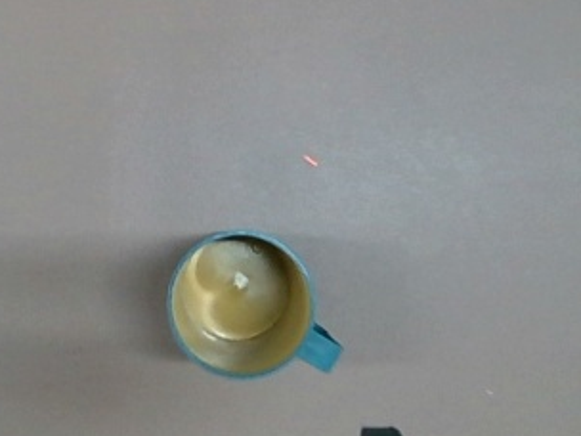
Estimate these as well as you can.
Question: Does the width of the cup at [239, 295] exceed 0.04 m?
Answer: yes

